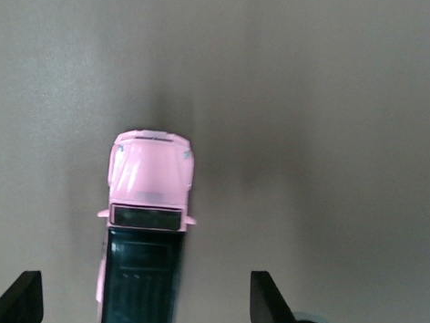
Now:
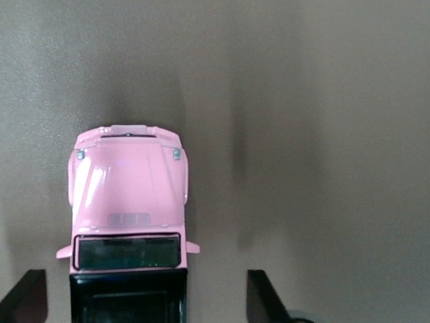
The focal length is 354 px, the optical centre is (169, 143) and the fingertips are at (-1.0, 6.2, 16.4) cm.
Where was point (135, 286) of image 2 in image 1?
[149, 239]
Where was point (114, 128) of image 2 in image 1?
[144, 132]
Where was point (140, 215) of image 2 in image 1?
[156, 194]
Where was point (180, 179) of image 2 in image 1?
[186, 173]
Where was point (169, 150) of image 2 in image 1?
[181, 151]
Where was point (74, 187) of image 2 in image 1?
[113, 170]
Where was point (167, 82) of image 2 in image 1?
[186, 95]
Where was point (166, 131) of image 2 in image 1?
[180, 137]
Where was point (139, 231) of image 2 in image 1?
[155, 205]
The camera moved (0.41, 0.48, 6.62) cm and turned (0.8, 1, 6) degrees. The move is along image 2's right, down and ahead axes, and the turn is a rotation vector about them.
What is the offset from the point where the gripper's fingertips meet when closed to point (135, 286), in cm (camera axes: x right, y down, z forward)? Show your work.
In image 1: (149, 239)
Lens distortion: small
With the camera's turn undone = (149, 239) rotated by (-0.8, -1, -6) degrees = (153, 246)
Parallax in y = 246 − 286 = -40 px
Pixels from centre = 246 − 143 = 103 px
Depth = (focal length × move down − pixels from centre × move ahead) / parallax = (354 × 0.48 − 103 × 6.62) / (-40) = (169.92 − 681.86) / (-40) = -511.94 / (-40) = 12.8 cm
Right of the camera = (x − centre x) × depth / focal length = (135 − 169) × 12.8 / 354 = -1.2 cm
Down from the camera = (y − centre y) × depth / focal length = (286 − 143) × 12.8 / 354 = 5.2 cm
From the fingertips = (right, down, depth) − fingertips = (-1.2, 5.2, 12.8) − (-1.0, 6.2, 16.4) = (-0.2, -1.0, -3.6) cm
Between the fingers? maybe
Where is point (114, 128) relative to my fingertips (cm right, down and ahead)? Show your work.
In image 1: (144, 132)
Lens distortion: small
With the camera's turn undone = (144, 132) rotated by (-0.8, -1, -6) degrees = (137, 140)
Parallax in x = 137 − 114 = 23 px
Pixels from centre = 137 − 169 = -32 px
Depth = (focal length × move right − pixels from centre × move ahead) / parallax = (354 × 0.41 − (-32) × 6.62) / 23 = (145.14 − (-211.84)) / 23 = 356.98 / 23 = 15.5 cm
Right of the camera = (x − centre x) × depth / focal length = (114 − 169) × 15.5 / 354 = -2.4 cm
Down from the camera = (y − centre y) × depth / focal length = (128 − 143) × 15.5 / 354 = -0.7 cm
From the fingertips = (right, down, depth) − fingertips = (-2.4, -0.7, 15.5) − (-1.0, 6.2, 16.4) = (-1.4, -6.9, -0.9) cm
Between the fingers? no
